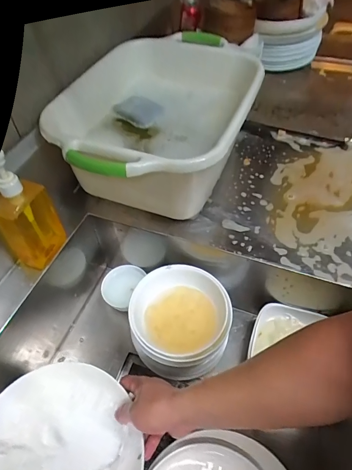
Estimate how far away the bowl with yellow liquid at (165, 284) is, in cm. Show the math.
Edges: (128, 306), (232, 306)
Actual span ~ 19.7 cm
Apparent span = 232 - 128 = 104 px
Focal length ~ 330 px
Depth = focal length * actual span / apparent span = 330 * 19.7 / 104 = 62.5 cm
